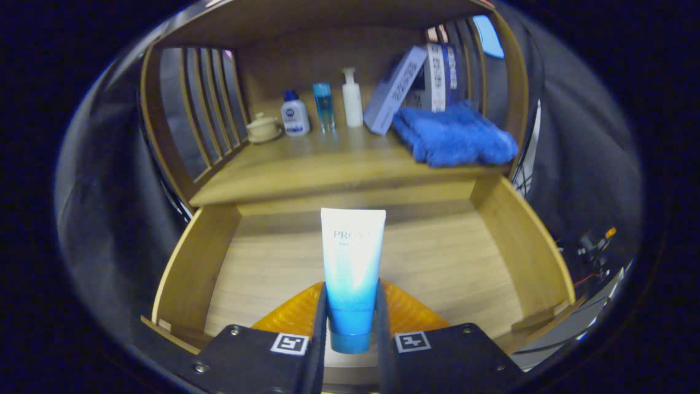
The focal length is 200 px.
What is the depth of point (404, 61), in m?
0.271
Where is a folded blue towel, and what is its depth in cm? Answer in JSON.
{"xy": [456, 136], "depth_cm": 22.4}
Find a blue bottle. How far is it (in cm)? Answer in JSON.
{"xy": [323, 107], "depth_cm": 41.4}
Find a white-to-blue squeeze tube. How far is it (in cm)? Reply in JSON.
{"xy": [352, 262], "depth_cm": 11.9}
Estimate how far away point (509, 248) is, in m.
0.238
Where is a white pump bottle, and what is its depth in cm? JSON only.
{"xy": [353, 99], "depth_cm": 41.5}
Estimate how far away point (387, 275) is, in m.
0.267
